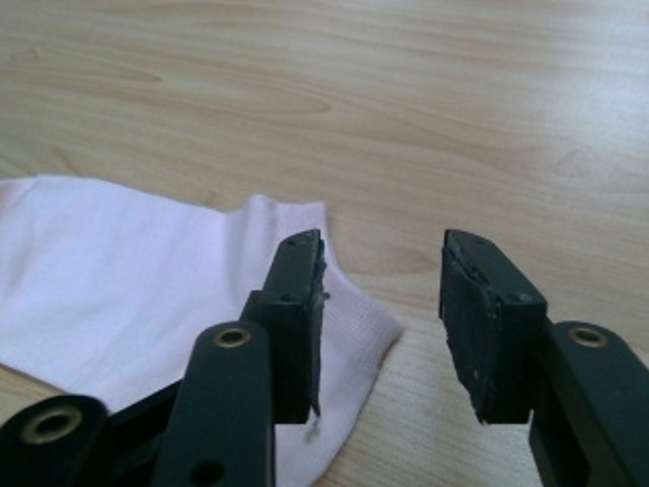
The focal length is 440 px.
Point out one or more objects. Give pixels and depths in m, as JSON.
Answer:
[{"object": "cuff", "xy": [102, 274], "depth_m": 0.177}]

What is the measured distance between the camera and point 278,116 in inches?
8.11

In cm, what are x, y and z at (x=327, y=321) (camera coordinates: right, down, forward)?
(0.1, 2.6, 14.9)

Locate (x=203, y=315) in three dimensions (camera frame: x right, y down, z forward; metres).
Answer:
(-0.043, 0.026, 0.159)

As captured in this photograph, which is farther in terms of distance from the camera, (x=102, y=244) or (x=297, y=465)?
(x=102, y=244)

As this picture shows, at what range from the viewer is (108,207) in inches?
7.66

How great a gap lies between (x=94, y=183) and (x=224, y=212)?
0.066 metres

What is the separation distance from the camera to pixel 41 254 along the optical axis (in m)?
0.187

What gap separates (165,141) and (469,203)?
0.142 metres

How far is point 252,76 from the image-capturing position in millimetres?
226

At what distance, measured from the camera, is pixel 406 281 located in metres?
0.151

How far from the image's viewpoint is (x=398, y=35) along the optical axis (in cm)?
22.2

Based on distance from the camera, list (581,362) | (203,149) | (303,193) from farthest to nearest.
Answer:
1. (203,149)
2. (303,193)
3. (581,362)

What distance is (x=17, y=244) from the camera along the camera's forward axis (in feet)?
0.624

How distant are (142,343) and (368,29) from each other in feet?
0.608

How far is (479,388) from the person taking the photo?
0.262 ft

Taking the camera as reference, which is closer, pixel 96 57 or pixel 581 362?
pixel 581 362
